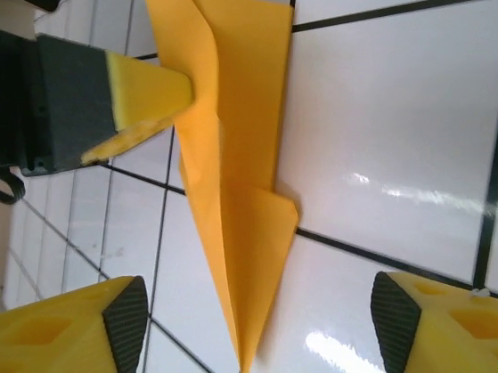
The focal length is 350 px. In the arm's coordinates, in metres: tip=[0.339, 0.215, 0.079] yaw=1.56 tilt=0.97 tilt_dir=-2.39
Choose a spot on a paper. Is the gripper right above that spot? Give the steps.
Paper: at (223, 39)
Spot straight below the gripper: (380, 268)
Error right in the picture ≈ -0.057 m
Error up in the picture ≈ 0.109 m
Picture right, in the arm's axes = (cos(yaw), sin(yaw)) = (cos(1.56), sin(1.56)) = (0.011, 1.000)
Picture up, in the arm's axes = (-sin(yaw), cos(yaw)) = (-1.000, 0.011)
Move = error right × picture right + error up × picture up = -0.057 × (0.011, 1.000) + 0.109 × (-1.000, 0.011) = (-0.110, -0.056) m
Target = tip + move = (0.339, 0.215) + (-0.110, -0.056) = (0.229, 0.159) m
Distance to move = √((-0.110)² + (-0.056)²) = 0.123 m
Lined up (within 0.02 m)? 0.123 ≥ 0.02, so no
